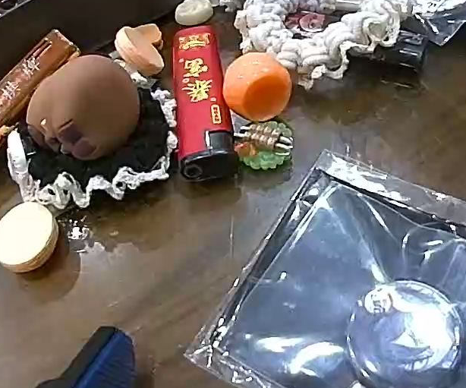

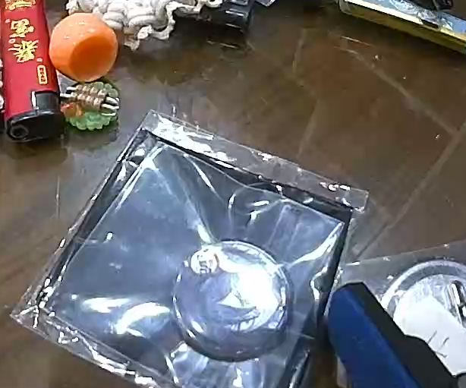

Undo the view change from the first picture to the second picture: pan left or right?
Left

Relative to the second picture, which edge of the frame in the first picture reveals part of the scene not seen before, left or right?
Left

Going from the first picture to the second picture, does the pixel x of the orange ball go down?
Yes

